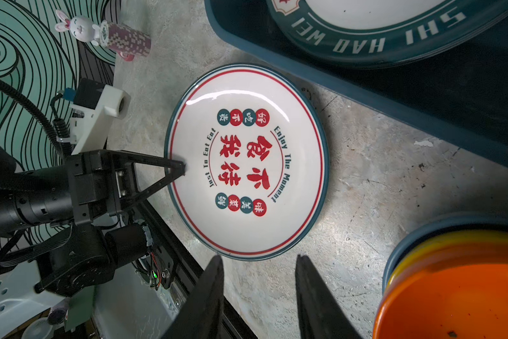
Prompt: please estimate depth for the printed plate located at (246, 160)
Response: About 0.253 m.

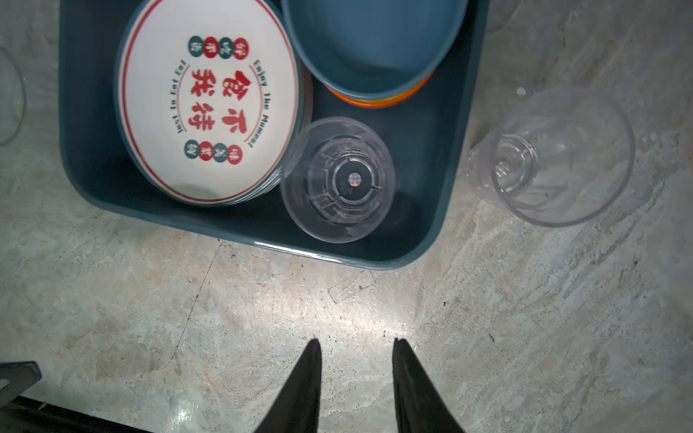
Prompt: please estimate depth for the printed plate located at (210, 101)
Response: About 0.247 m.

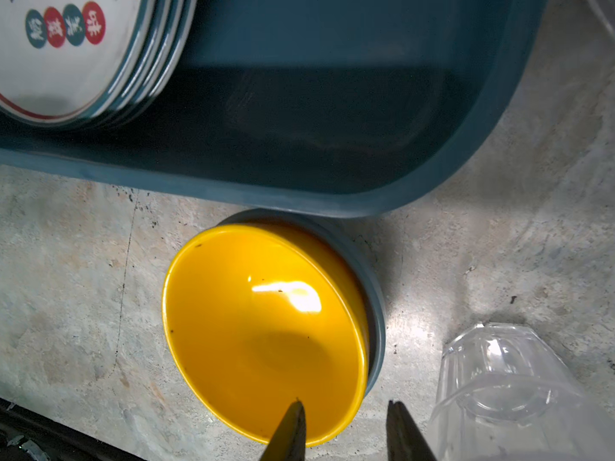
Prompt: please estimate depth for the blue-grey bowl located at (375, 311)
Response: About 0.138 m.

